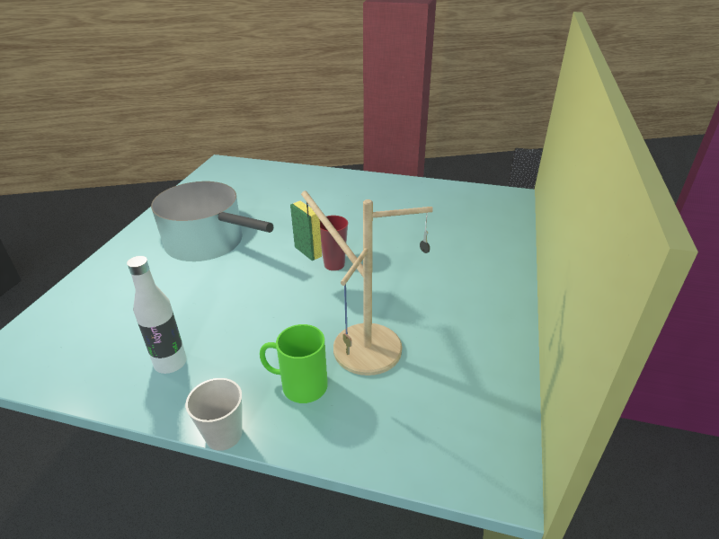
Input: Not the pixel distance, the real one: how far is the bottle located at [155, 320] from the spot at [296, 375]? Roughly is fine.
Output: Going straight from the bottle located at [155, 320] to the spot at [296, 375] covers 10 inches.
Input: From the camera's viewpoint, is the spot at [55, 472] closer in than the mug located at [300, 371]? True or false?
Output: false
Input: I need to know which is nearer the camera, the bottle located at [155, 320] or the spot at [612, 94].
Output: Of the bottle located at [155, 320] and the spot at [612, 94], the camera is closer to the spot at [612, 94].
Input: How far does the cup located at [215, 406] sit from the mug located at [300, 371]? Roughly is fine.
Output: The distance from the mug located at [300, 371] to the cup located at [215, 406] is 6 inches.
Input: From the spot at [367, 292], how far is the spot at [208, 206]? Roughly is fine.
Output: Straight-line distance, the spot at [367, 292] to the spot at [208, 206]: 26 inches.
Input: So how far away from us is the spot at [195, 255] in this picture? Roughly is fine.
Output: In camera coordinates, the spot at [195, 255] has a depth of 47 inches.
